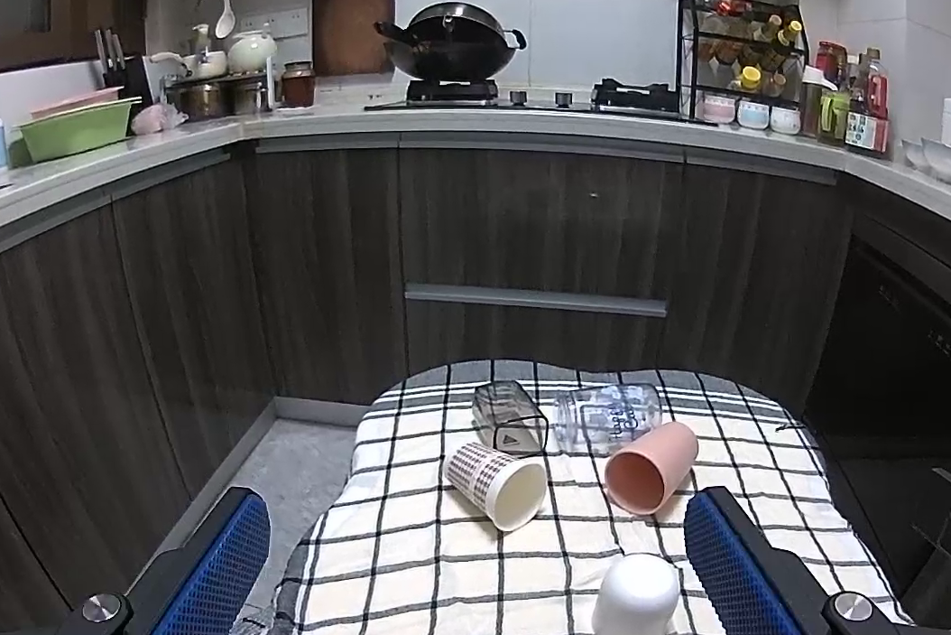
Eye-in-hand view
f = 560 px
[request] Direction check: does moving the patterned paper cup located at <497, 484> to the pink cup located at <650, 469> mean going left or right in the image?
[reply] right
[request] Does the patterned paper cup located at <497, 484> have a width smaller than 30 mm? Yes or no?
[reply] no
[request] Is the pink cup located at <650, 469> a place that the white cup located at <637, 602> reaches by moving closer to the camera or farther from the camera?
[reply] farther
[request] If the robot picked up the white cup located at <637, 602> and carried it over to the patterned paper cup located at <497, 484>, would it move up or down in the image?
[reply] up
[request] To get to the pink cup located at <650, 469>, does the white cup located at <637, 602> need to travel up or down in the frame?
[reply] up
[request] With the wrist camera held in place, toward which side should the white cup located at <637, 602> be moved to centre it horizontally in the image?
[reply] left
